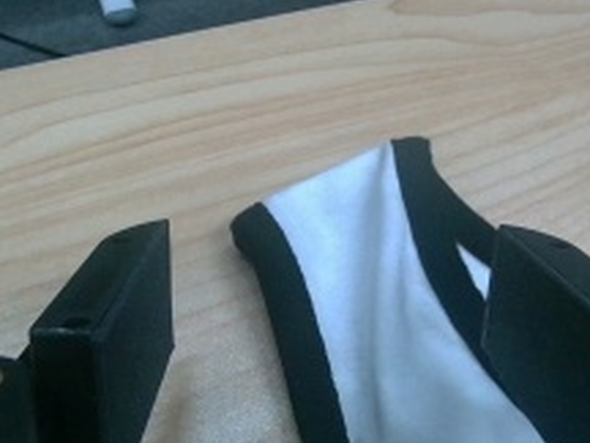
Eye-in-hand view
Operator: How far into the scene is the point at [189, 17], counting from the camera in centimeters?
Robot: 129.7 cm
Operator: Distance between the point at [208, 129] and the point at [189, 17] please
In centimeters, please.
Robot: 123.5 cm
Operator: The point at [476, 365] is it farther from camera than the point at [558, 72]? Reply YES or NO.
Robot: NO
Operator: Tell me the distance from the viewpoint to the point at [208, 129]. In centimeters, please.
Robot: 15.6 cm
Operator: So how far away from us is the point at [329, 165] in this picture in centimeters?
Robot: 15.2 cm
Operator: please estimate depth for the point at [258, 198]
In centimeters, please.
Robot: 14.5 cm
Operator: Give me the depth of the point at [588, 17]. In centimeters, please.
Robot: 19.9 cm
